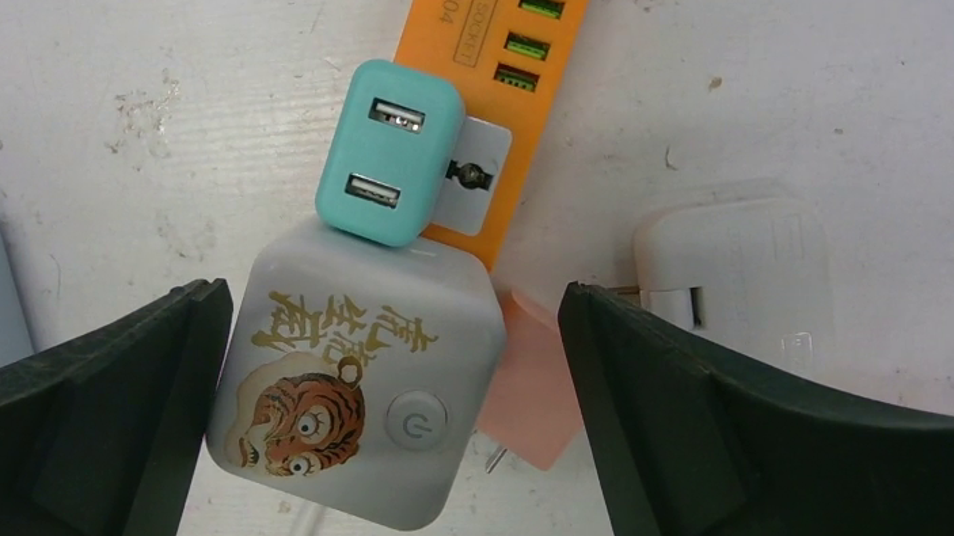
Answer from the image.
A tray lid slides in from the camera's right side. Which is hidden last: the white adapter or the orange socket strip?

the orange socket strip

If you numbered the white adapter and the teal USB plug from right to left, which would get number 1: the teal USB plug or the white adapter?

the white adapter

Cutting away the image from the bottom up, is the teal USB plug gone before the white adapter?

no

